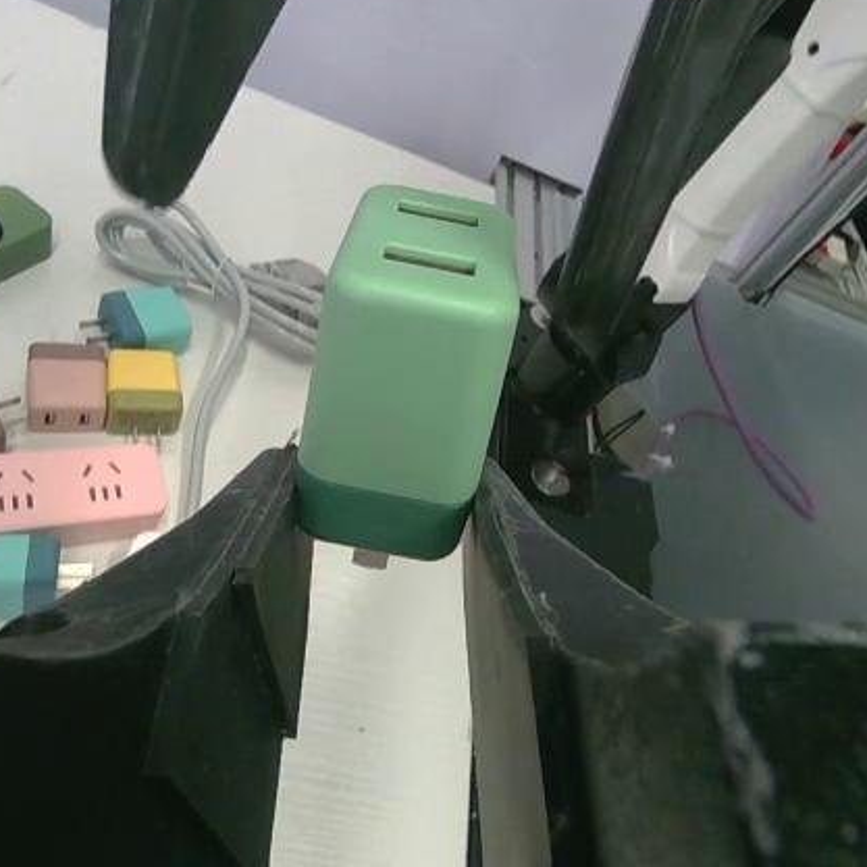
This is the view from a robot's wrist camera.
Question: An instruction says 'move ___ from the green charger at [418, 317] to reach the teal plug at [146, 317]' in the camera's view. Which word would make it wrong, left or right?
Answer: Right

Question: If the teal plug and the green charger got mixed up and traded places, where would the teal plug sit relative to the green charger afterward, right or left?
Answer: Right

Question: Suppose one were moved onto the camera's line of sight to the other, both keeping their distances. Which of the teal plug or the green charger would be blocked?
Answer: The teal plug

